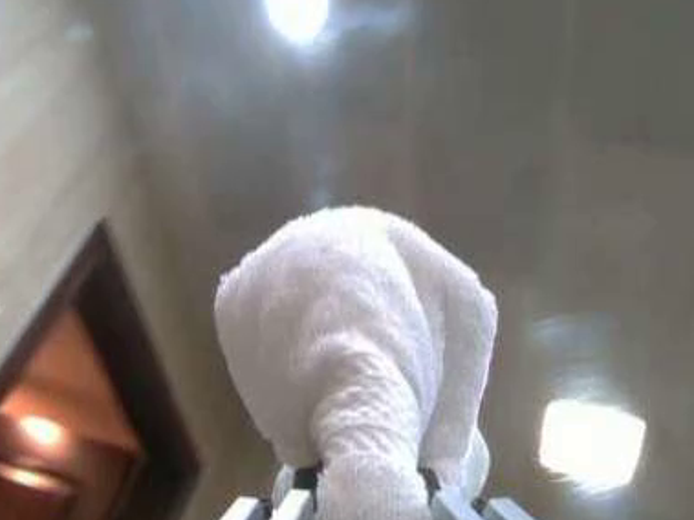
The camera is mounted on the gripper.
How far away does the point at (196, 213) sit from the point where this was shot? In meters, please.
1.631 m
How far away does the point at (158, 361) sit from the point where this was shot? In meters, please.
1.732 m
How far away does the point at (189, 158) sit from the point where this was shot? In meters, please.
1.527 m
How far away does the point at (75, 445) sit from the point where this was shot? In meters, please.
2.009 m
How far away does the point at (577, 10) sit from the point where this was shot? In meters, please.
1.014 m
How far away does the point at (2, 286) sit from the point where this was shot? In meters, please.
1.240 m
